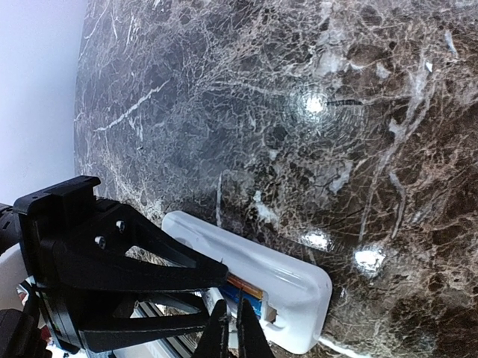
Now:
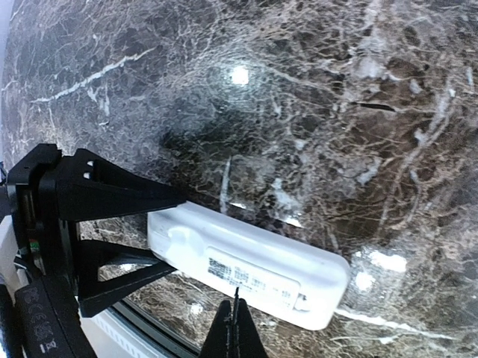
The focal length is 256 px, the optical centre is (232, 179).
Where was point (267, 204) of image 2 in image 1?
[251, 217]
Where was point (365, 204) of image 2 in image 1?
[340, 216]
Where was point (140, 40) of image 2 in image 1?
[160, 74]
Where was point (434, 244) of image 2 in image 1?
[430, 268]
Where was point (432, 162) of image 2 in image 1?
[416, 159]
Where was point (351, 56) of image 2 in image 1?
[311, 55]
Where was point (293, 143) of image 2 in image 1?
[268, 154]
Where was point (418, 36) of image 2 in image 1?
[378, 14]
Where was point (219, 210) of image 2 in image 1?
[216, 223]
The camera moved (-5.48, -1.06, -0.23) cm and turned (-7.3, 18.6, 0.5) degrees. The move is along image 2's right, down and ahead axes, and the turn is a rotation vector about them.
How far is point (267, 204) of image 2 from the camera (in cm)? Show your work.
Same point in image 1: (251, 217)
Lens distortion: small
Corrected for the turn = (251, 217) rotated by (7.3, -18.6, -0.5) degrees = (167, 185)
Shift in x = 167 - 267 = -100 px
Pixels from centre = 167 - 232 = -65 px
Depth = (focal length × move right - pixels from centre × move ahead) / shift = (256 × (-5.48) - (-65) × (-0.23)) / (-100) = (-1402.88 - 14.95) / (-100) = -1417.83 / (-100) = 14.2 cm
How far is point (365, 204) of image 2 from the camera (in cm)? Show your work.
Same point in image 1: (340, 216)
Lens distortion: too large to triangulate
Estimated depth ≈ 11.5 cm
